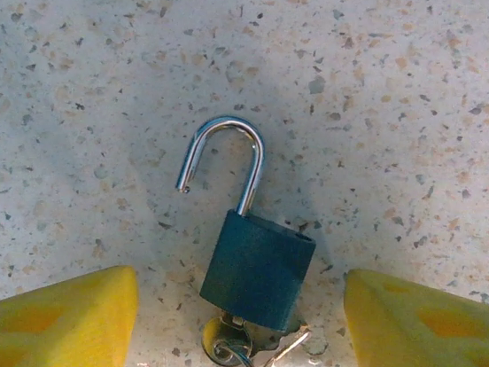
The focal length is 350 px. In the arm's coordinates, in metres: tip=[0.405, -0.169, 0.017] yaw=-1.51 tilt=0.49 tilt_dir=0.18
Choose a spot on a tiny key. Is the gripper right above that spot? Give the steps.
Tiny key: at (221, 341)
Spot straight below the gripper: (239, 286)
Gap right in the image ≈ -0.005 m
Gap up in the image ≈ -0.016 m
Image right, in the arm's axes = (cos(yaw), sin(yaw)) = (cos(-1.51), sin(-1.51)) = (0.061, -0.998)
Image up, in the arm's axes = (-sin(yaw), cos(yaw)) = (0.998, 0.061)
Move = gap right × image right + gap up × image up = -0.005 × (0.061, -0.998) + (-0.016) × (0.998, 0.061) = (-0.016, 0.004) m
Goal = tip + move = (0.405, -0.169) + (-0.016, 0.004) = (0.389, -0.165) m
Length of the move = √((-0.016)² + 0.004²) = 0.016 m
Lined up (within 0.02 m)? 0.016 < 0.02, so yes
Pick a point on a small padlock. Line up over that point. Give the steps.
Small padlock: at (257, 267)
Spot straight below the gripper: (239, 286)
Gap right in the image ≈ 0.004 m
Gap up in the image ≈ 0.008 m
Image right, in the arm's axes = (cos(yaw), sin(yaw)) = (cos(-1.51), sin(-1.51)) = (0.061, -0.998)
Image up, in the arm's axes = (-sin(yaw), cos(yaw)) = (0.998, 0.061)
Move = gap right × image right + gap up × image up = 0.004 × (0.061, -0.998) + 0.008 × (0.998, 0.061) = (0.008, -0.004) m
Goal = tip + move = (0.405, -0.169) + (0.008, -0.004) = (0.413, -0.173) m
Length of the move = √(0.008² + (-0.004)²) = 0.009 m
Already lined up (within 0.02 m)? 0.009 < 0.02, so yes
